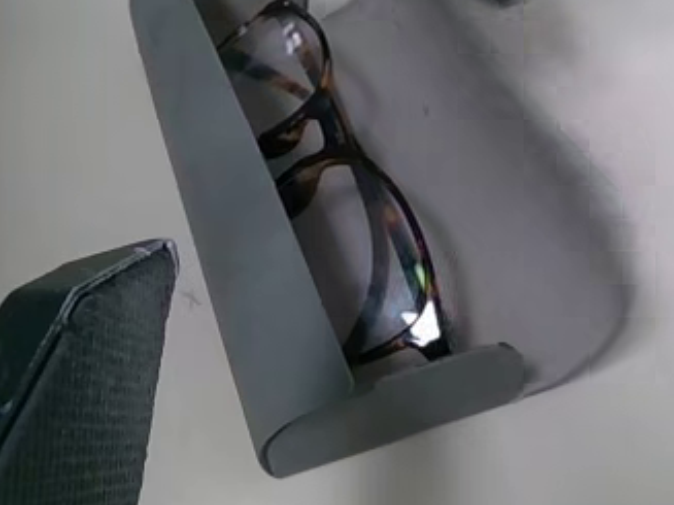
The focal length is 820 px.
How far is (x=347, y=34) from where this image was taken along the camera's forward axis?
0.868 feet

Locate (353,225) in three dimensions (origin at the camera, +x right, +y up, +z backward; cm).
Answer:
(0.4, 0.6, -18.7)

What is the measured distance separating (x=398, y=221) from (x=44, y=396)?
0.418ft

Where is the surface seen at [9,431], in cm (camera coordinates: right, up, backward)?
(-2.5, -1.4, -6.4)

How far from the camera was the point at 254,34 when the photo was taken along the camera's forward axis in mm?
222

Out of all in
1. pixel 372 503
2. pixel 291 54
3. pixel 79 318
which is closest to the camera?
pixel 79 318

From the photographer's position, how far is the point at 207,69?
20.0cm

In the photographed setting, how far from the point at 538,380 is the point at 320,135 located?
8.0 cm

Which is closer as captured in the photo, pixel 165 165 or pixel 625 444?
pixel 625 444

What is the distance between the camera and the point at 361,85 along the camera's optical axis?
25.0cm

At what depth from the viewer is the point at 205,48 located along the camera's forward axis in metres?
0.202

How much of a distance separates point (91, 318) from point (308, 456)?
9.4 cm

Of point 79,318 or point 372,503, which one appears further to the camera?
point 372,503

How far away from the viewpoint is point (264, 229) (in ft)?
0.559

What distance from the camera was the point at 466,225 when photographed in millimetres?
215

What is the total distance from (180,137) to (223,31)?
4.1cm

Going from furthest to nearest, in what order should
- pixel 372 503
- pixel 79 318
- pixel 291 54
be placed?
pixel 291 54, pixel 372 503, pixel 79 318

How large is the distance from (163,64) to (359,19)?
8.4 cm

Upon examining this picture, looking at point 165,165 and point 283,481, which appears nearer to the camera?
point 283,481

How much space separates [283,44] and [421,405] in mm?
108

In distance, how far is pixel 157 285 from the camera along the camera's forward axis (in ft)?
0.316

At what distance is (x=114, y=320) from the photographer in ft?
0.272

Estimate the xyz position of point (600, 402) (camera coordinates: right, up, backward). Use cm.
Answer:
(5.9, -3.3, -17.9)
